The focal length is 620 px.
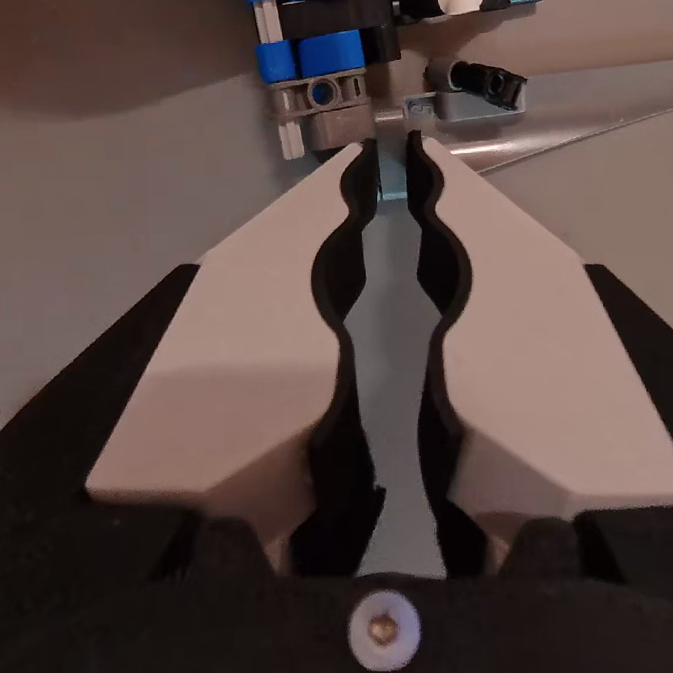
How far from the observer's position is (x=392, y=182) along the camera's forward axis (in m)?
0.150

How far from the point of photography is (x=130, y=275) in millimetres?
168

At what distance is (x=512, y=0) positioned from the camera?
0.425ft

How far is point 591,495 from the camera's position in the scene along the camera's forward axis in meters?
0.066

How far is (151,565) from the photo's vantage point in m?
0.065

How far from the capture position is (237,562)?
2.51 inches

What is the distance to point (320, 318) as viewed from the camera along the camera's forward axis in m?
0.086

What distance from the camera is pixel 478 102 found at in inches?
5.52

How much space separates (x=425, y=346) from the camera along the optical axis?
171 mm
